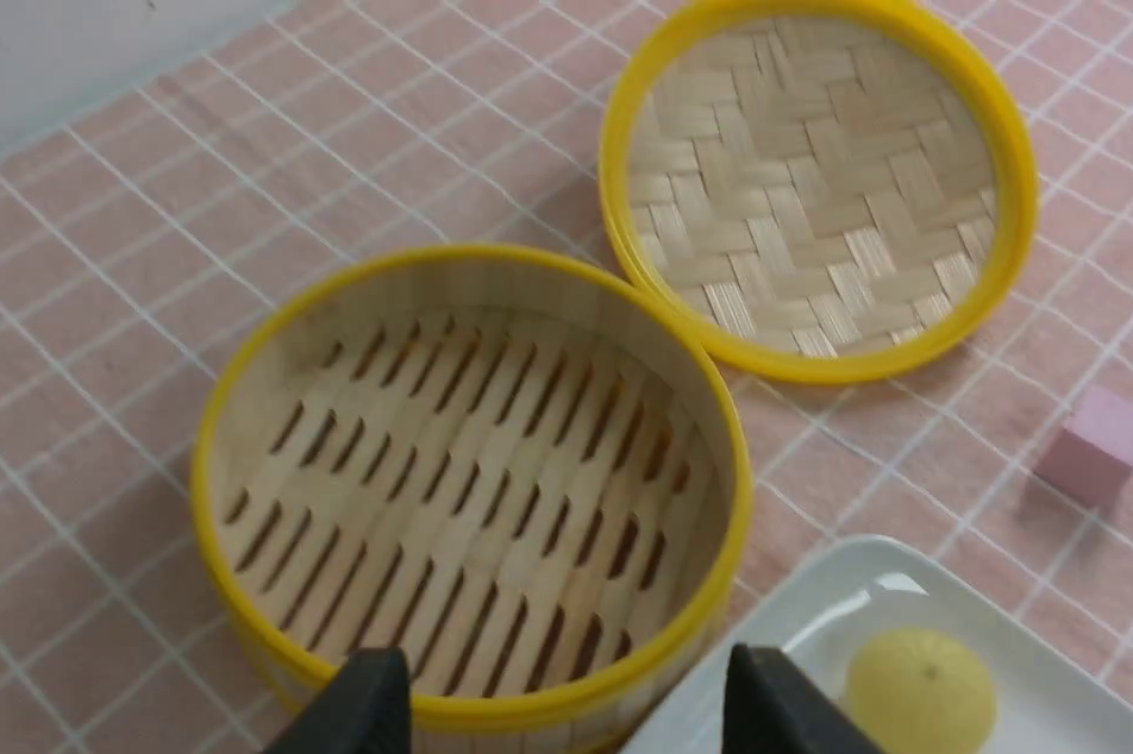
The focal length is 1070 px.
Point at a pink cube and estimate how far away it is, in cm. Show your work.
Pixel: (1109, 432)
Edges: (1066, 492), (1129, 403)
Apparent size = √((1129 - 1066)² + (492 - 403)²) = 109 px
Physical size ≈ 4.9 cm
Distance from the camera = focal length × physical size / apparent size = 1070 × 4.9 / 109 = 48.1 cm
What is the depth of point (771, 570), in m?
0.48
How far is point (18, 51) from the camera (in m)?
0.58
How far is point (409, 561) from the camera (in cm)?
44.2
